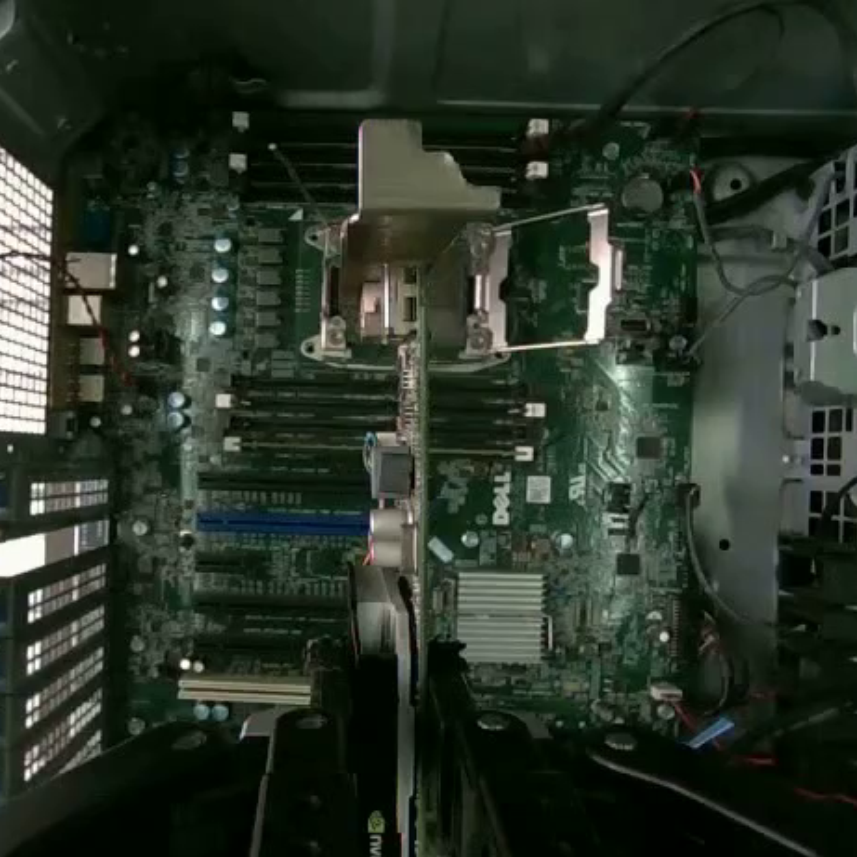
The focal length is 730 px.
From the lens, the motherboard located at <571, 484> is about 356 millimetres away.
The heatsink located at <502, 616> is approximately 40 millimetres in width.
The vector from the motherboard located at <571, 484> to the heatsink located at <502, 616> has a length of 72 millimetres.
